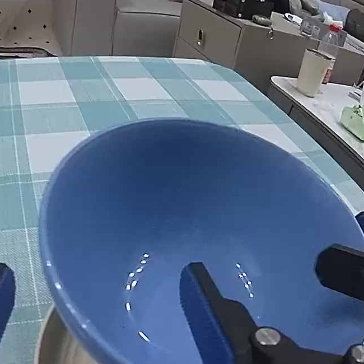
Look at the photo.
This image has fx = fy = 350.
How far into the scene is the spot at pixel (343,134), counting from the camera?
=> 83.1 cm
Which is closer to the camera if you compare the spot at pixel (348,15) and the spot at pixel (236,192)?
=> the spot at pixel (236,192)
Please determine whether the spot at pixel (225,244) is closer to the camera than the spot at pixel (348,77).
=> yes
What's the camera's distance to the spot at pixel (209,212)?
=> 22.2 cm
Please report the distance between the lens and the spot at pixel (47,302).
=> 22.1 cm
